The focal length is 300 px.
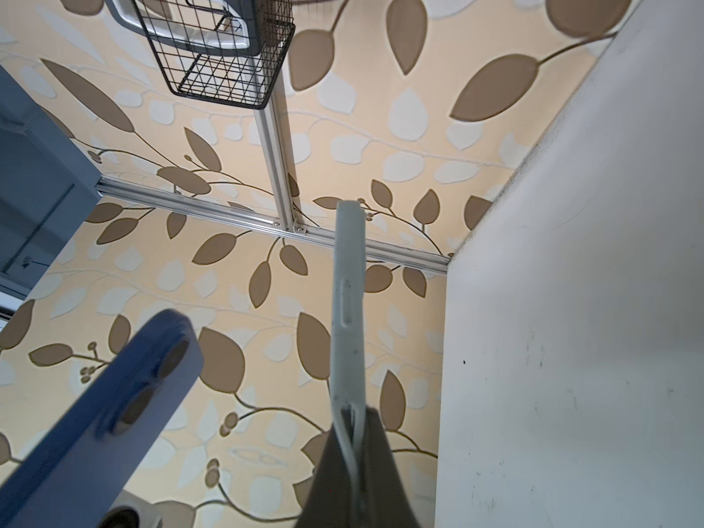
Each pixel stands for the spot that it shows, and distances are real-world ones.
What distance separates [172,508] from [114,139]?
69.3cm

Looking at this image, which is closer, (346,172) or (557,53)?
(557,53)

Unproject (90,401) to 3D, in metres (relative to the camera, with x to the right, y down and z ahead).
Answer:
(-0.082, 0.040, 0.094)

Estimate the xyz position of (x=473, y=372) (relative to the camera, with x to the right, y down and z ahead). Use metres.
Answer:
(0.190, 0.157, 0.465)

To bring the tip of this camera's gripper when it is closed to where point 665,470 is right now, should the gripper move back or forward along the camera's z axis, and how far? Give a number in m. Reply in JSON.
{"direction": "forward", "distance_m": 0.084}

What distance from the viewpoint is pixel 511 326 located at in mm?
381

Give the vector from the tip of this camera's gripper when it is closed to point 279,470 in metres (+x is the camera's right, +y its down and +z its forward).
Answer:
(-0.138, 0.316, 0.472)

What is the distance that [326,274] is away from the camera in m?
0.745

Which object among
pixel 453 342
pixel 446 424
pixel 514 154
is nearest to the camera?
pixel 514 154

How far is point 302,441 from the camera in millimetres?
591

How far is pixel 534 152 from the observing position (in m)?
0.407

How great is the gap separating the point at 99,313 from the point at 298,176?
0.524 meters

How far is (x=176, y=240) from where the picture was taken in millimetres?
743

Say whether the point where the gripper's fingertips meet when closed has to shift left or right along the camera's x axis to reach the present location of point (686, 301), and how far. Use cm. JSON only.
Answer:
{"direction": "right", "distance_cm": 20.9}

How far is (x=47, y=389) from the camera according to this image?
58.5 cm

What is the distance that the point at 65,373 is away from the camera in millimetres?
600

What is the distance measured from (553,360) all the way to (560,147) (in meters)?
0.231

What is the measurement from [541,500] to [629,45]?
1.312ft

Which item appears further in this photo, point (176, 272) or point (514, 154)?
point (176, 272)

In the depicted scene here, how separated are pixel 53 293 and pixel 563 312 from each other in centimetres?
94.7

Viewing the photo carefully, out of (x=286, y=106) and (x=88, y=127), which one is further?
(x=88, y=127)

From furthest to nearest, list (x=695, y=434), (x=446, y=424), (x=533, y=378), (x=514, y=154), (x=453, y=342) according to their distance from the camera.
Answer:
(x=453, y=342)
(x=446, y=424)
(x=514, y=154)
(x=533, y=378)
(x=695, y=434)

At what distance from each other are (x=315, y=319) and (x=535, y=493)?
0.492 metres

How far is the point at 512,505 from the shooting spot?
0.314m

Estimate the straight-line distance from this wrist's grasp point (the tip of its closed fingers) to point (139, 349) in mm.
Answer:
79

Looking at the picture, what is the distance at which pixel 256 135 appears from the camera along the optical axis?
53.8 centimetres

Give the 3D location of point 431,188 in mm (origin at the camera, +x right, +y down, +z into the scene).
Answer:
(151, -134, 557)
